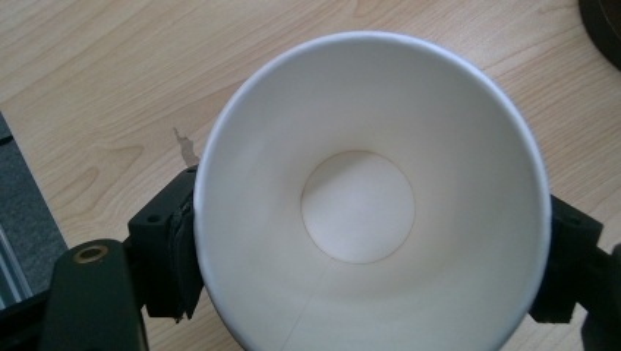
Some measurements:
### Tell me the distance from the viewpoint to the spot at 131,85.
17.1 cm

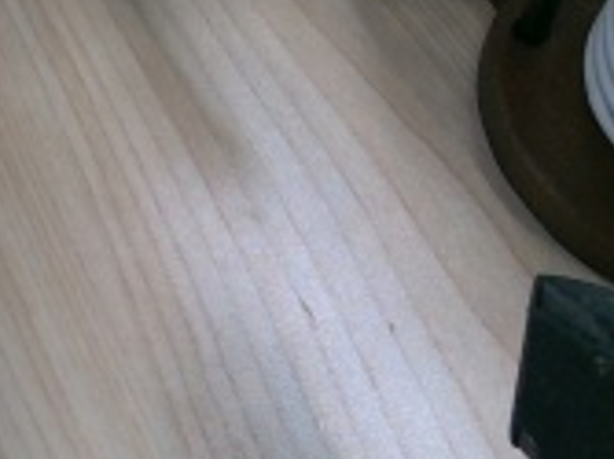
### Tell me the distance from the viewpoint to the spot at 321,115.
19.3 cm

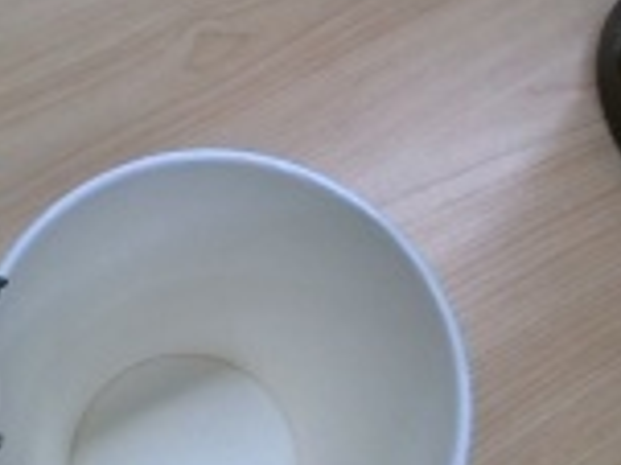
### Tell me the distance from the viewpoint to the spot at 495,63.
27.5 cm

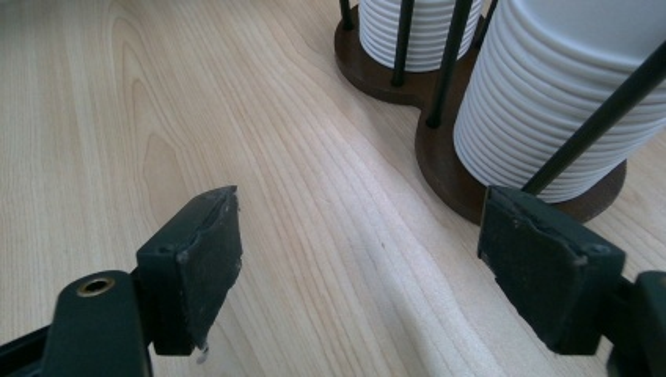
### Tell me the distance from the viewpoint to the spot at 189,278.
6.5 cm

